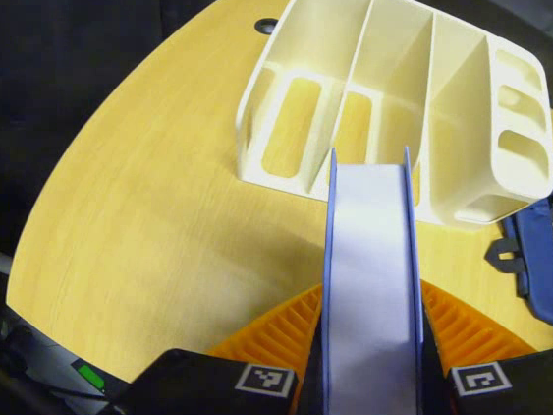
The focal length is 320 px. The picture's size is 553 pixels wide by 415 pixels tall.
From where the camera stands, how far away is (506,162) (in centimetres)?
26.7

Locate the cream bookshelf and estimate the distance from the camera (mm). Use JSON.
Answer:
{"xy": [391, 95], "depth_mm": 423}

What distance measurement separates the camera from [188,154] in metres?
0.375

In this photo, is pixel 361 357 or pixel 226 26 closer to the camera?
pixel 361 357

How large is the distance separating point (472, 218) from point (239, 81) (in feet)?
1.278

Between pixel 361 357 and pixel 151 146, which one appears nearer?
pixel 361 357

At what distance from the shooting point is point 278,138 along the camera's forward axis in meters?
0.396

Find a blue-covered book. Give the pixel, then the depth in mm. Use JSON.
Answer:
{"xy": [371, 293], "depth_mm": 111}

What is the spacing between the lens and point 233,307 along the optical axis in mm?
319

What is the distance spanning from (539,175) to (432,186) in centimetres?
14.9

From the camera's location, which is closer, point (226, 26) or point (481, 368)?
point (481, 368)

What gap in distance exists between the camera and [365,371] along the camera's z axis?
0.311ft

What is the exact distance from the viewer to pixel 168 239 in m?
0.337

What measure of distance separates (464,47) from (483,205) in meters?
0.242

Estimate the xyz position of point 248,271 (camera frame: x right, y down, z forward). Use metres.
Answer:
(-0.033, 0.079, 0.334)

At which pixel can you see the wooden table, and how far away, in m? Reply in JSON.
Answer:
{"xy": [156, 233], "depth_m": 0.337}

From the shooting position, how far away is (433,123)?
41.2 centimetres

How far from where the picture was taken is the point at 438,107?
1.329 ft

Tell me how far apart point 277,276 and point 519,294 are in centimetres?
35.1

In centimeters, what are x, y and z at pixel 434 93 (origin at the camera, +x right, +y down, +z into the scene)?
(24.0, -19.9, 40.6)
